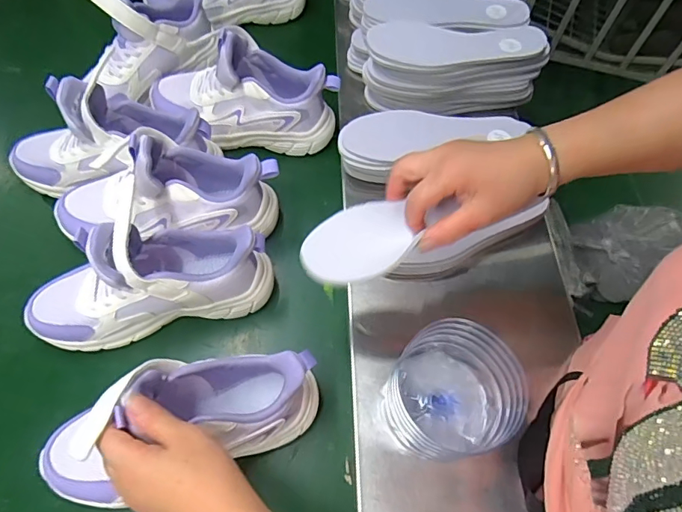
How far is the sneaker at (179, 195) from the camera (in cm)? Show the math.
Edges: (53, 209), (278, 202)
True size across the view ≈ 24.0 cm
Size in the image = √((278 − 53)² + (209 − 202)²) = 225 px
Focal length ≈ 470 px
Distance = focal length × true size / size in the image = 470 × 24.0 / 225 = 50.1 cm
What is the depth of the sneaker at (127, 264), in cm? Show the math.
Edges: (33, 294), (272, 294)
True size across the view ≈ 23.1 cm
Size in the image = 272 − 33 = 239 px
Distance = focal length × true size / size in the image = 470 × 23.1 / 239 = 45.4 cm
